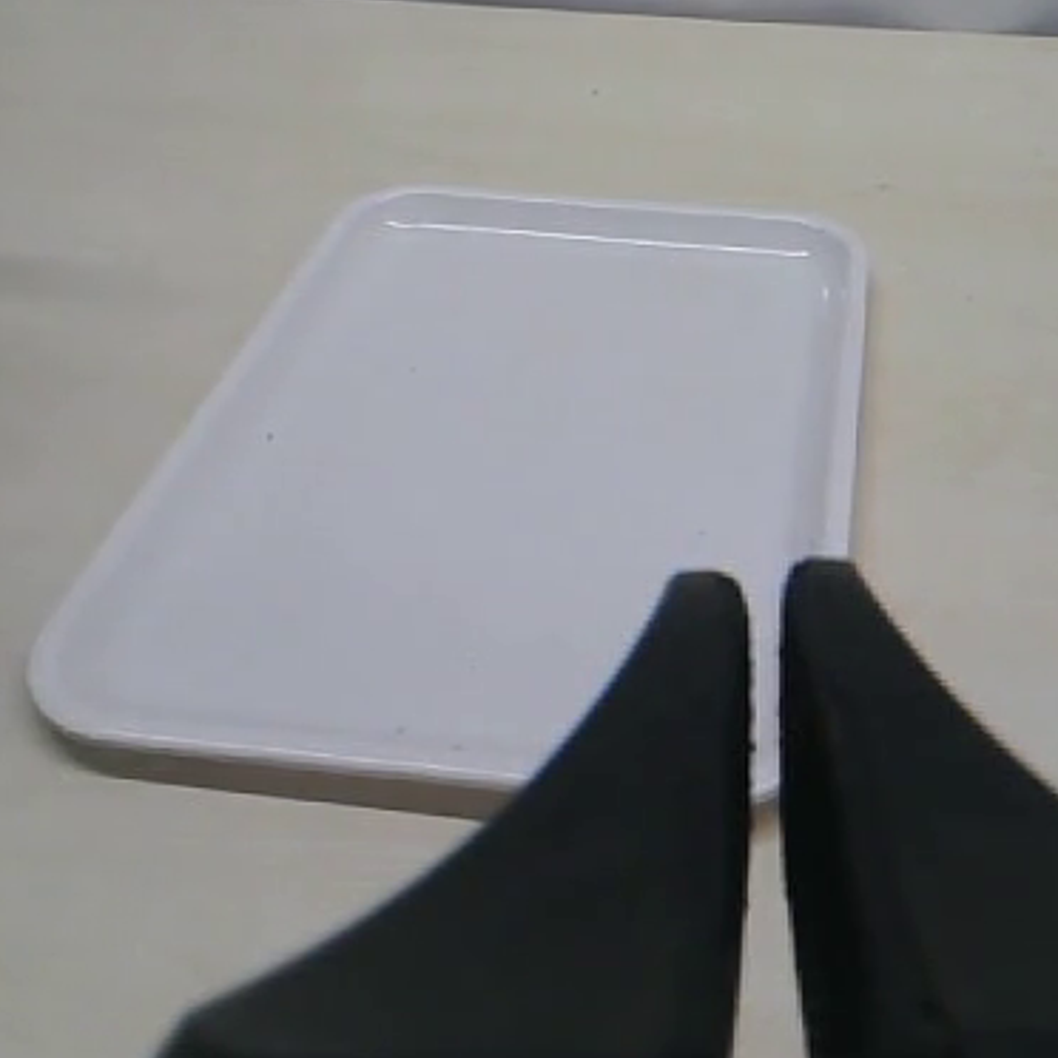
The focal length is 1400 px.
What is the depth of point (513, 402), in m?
0.448
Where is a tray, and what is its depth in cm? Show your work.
Pixel: (504, 410)
Opposite edges: (166, 458), (848, 522)
Apparent size = √((848 - 166)² + (522 - 458)²) = 685 px
Actual size ≈ 19.9 cm
Distance from the camera = focal length × actual size / apparent size = 1400 × 19.9 / 685 = 40.7 cm
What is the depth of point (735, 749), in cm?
8.8
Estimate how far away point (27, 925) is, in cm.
30.0
